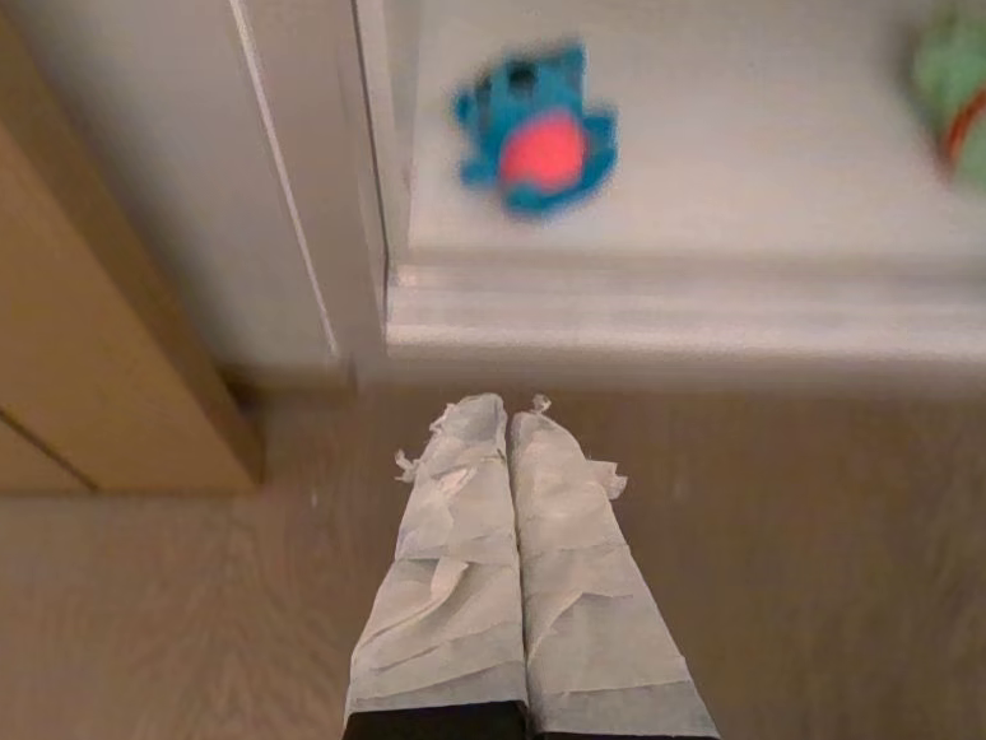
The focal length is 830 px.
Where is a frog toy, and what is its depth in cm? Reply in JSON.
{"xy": [547, 139], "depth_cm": 75.3}
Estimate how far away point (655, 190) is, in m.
0.815
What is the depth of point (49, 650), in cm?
75.3
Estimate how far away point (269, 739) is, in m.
0.720
